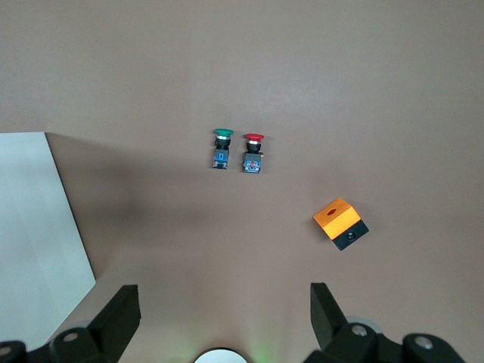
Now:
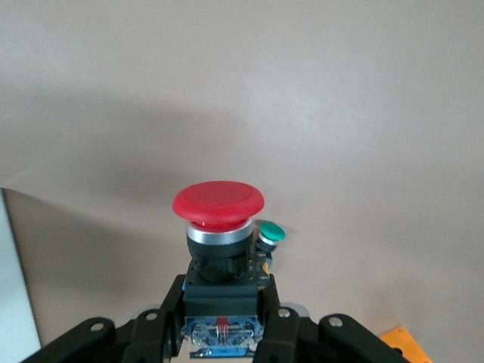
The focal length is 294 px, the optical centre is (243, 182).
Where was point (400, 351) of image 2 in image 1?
[335, 209]
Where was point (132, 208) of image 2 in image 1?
[131, 133]
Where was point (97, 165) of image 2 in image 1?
[104, 107]
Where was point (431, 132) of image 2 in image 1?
[324, 48]
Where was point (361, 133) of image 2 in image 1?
[276, 56]
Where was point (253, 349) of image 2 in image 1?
moved
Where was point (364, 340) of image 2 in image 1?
on the gripper
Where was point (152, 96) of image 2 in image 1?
[133, 54]
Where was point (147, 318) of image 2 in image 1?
on the gripper
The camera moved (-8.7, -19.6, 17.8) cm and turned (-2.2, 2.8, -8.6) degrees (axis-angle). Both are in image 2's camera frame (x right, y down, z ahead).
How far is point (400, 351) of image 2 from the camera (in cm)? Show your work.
In image 1: (335, 209)
Lens distortion: small
Without the rotation = (335, 209) rotated by (2.2, -2.8, 8.6) degrees = (315, 210)
Shift in y = 210 − 351 = -141 px
Pixels from centre = 210 − 182 = 28 px
Depth = (focal length × move down − pixels from centre × move ahead) ÷ shift = (294 × (-19.6) − 28 × 17.8) ÷ (-141) = (-5762.4 − 498.4) ÷ (-141) = -6260.8 ÷ (-141) = 44.4 cm
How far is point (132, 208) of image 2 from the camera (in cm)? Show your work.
In image 1: (131, 133)
Lens distortion: small
Without the rotation = (131, 133) rotated by (2.2, -2.8, 8.6) degrees = (123, 102)
Shift in y = 102 − 208 = -106 px
Pixels from centre = 102 − 182 = -80 px
Depth = (focal length × move down − pixels from centre × move ahead) ÷ shift = (294 × (-19.6) − (-80) × 17.8) ÷ (-106) = (-5762.4 − (-1424)) ÷ (-106) = -4338.4 ÷ (-106) = 40.9 cm
